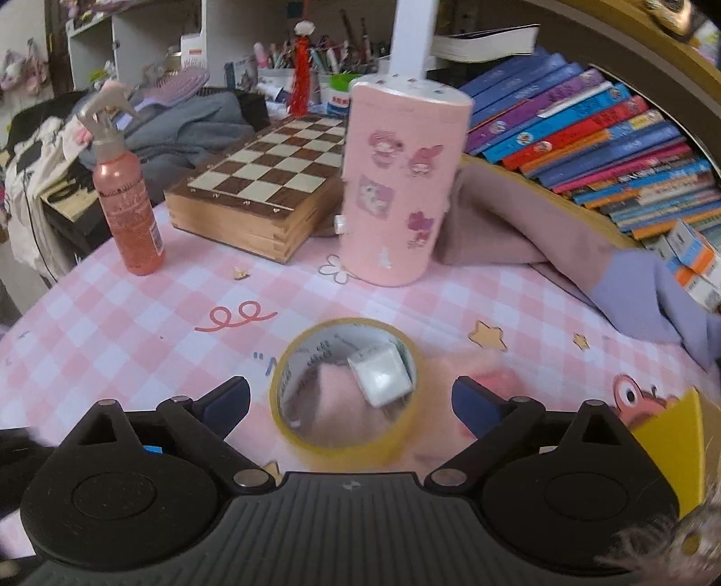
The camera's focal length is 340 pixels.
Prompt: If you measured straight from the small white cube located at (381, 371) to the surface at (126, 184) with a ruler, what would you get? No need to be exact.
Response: Approximately 230 millimeters

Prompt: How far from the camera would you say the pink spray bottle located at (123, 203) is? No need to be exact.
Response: Approximately 214 millimeters

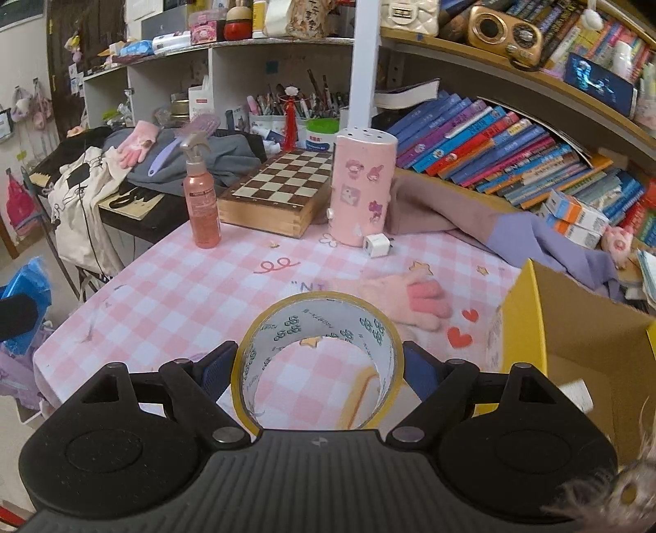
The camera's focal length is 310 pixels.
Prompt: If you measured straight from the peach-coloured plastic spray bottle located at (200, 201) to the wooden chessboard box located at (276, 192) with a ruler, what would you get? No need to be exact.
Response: Approximately 133 millimeters

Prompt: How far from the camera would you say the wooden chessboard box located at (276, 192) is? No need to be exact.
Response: Approximately 471 millimeters

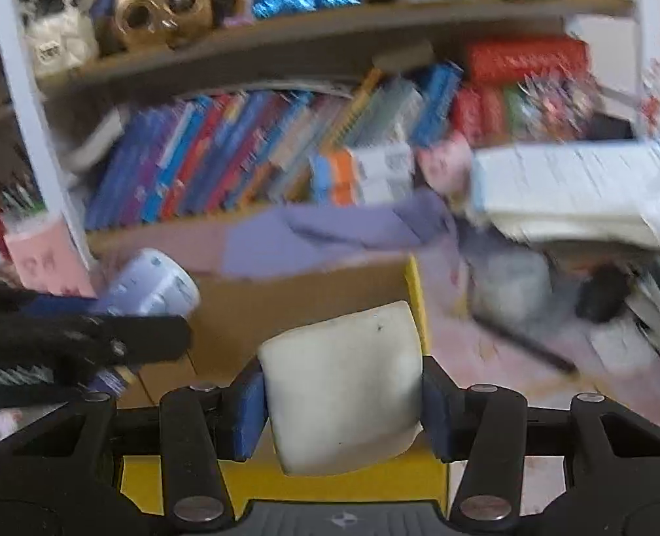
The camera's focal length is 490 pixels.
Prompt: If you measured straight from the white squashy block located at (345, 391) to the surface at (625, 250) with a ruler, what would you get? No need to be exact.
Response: Approximately 481 millimeters

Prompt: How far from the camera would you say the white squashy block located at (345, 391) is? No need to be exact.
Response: Approximately 125 millimeters

